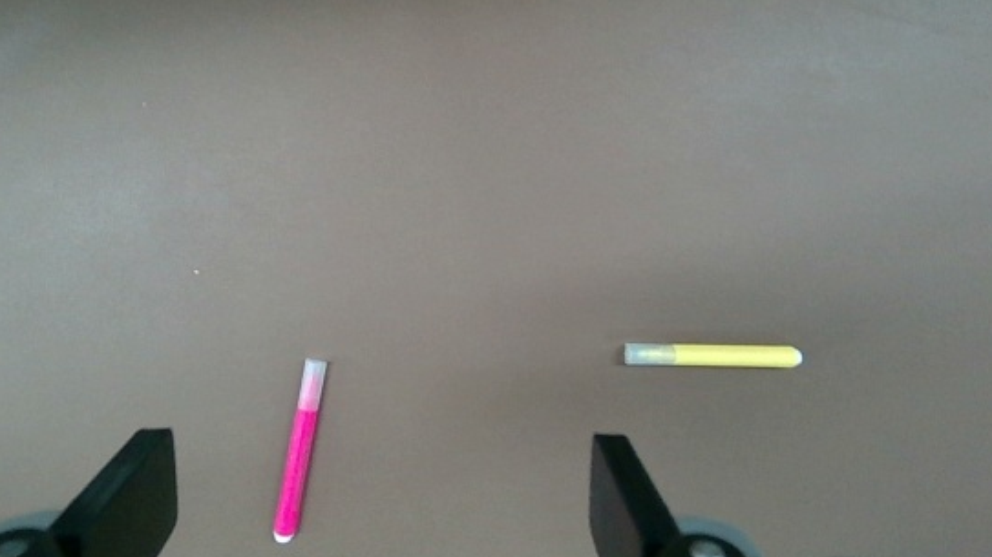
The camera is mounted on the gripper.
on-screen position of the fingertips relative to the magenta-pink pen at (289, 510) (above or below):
above
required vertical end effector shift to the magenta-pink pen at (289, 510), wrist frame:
0.212 m down
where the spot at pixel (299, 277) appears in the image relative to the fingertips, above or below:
above
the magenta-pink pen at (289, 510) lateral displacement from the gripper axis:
0.094 m to the left
